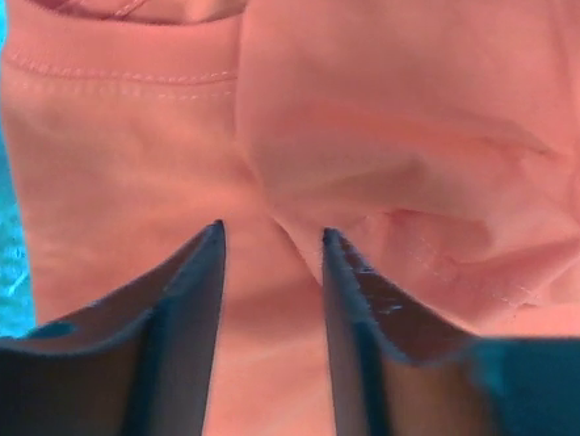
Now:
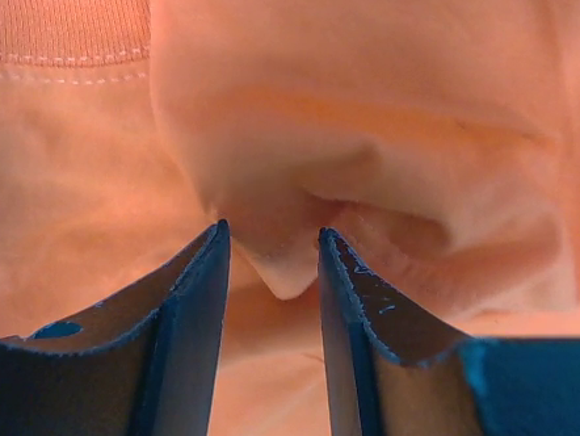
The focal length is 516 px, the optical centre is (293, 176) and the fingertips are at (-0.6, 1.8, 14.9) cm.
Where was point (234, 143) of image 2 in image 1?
[302, 152]
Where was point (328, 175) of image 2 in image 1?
[377, 181]
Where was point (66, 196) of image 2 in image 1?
[152, 193]
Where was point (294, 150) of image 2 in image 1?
[351, 159]
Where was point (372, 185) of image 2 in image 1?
[410, 192]
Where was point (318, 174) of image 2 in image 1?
[368, 179]
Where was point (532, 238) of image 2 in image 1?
[548, 241]
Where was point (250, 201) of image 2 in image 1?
[308, 203]
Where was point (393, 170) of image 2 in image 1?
[430, 179]
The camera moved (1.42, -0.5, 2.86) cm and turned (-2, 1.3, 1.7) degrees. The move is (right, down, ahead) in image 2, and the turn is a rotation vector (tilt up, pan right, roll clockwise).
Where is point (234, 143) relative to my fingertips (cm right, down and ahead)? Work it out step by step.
In image 1: (302, 152)
Lens distortion: small
With the camera's turn undone = (302, 152) rotated by (2, -1.3, -1.7) degrees = (289, 134)
Shift in x = 289 - 234 = 55 px
Pixels from centre = 289 - 293 = -4 px
Depth = (focal length * move right - pixels from centre * move ahead) / shift = (516 * 1.42 - (-4) * 2.86) / 55 = (732.72 - (-11.44)) / 55 = 744.16 / 55 = 13.5 cm
Right of the camera = (x - centre x) * depth / focal length = (234 - 293) * 13.5 / 516 = -1.5 cm
Down from the camera = (y - centre y) * depth / focal length = (143 - 176) * 13.5 / 516 = -0.9 cm
From the fingertips = (right, down, depth) - fingertips = (-1.5, -0.9, 13.5) - (-0.6, 1.8, 14.9) = (-0.9, -2.7, -1.4) cm
If I closed now, would that point be between the fingertips? no
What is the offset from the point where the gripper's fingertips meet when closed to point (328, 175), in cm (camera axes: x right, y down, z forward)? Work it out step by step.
In image 1: (377, 181)
Lens distortion: small
With the camera's turn undone = (377, 181) rotated by (2, -1.3, -1.7) degrees = (365, 161)
Shift in x = 365 - 328 = 37 px
Pixels from centre = 365 - 293 = 72 px
Depth = (focal length * move right - pixels from centre * move ahead) / shift = (516 * 1.42 - 72 * 2.86) / 37 = (732.72 - 205.92) / 37 = 526.8 / 37 = 14.2 cm
Right of the camera = (x - centre x) * depth / focal length = (328 - 293) * 14.2 / 516 = 1.0 cm
Down from the camera = (y - centre y) * depth / focal length = (175 - 176) * 14.2 / 516 = 0.0 cm
From the fingertips = (right, down, depth) - fingertips = (1.0, 0.0, 14.2) - (-0.6, 1.8, 14.9) = (1.6, -1.8, -0.7) cm
If I closed now, would that point be between the fingertips? maybe
